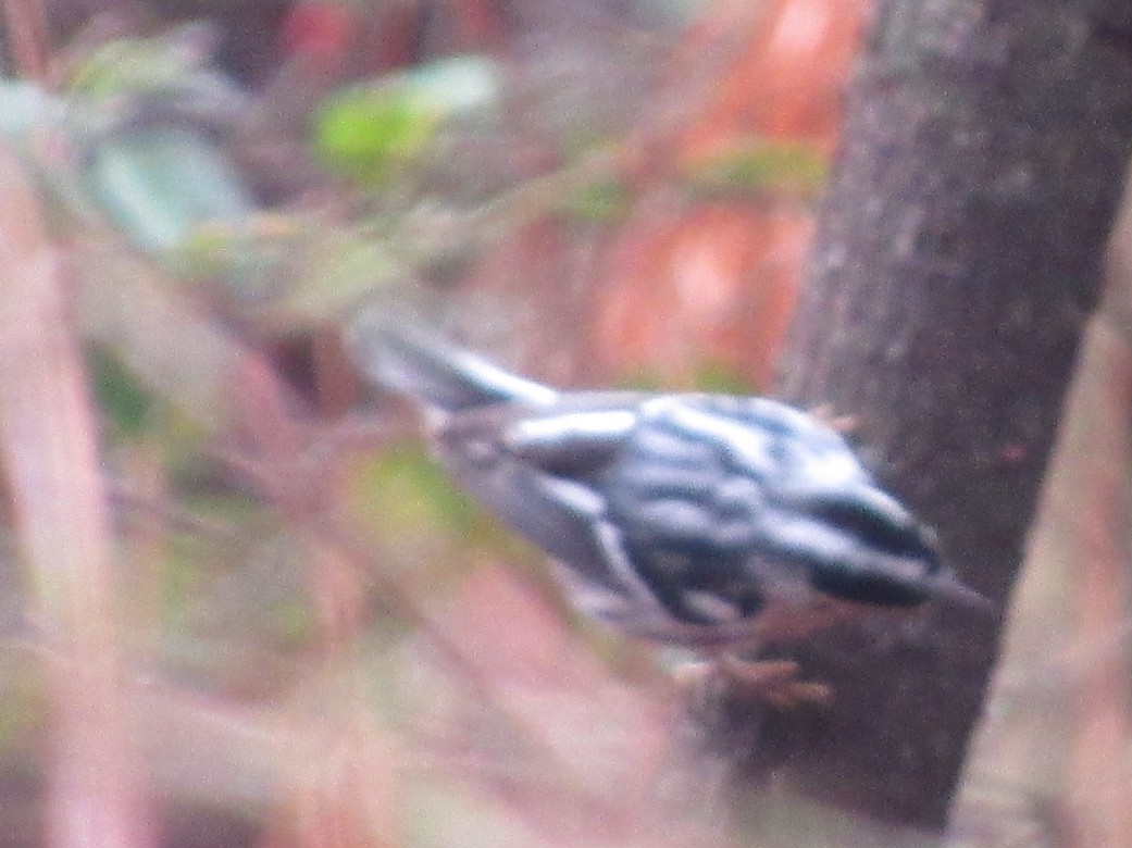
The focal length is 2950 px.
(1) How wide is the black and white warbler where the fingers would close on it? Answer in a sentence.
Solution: That'd be about 4.4 cm.
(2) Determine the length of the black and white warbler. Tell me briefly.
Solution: Estimated 12.1 cm.
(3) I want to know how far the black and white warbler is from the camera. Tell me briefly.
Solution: Looks like 53.4 cm.
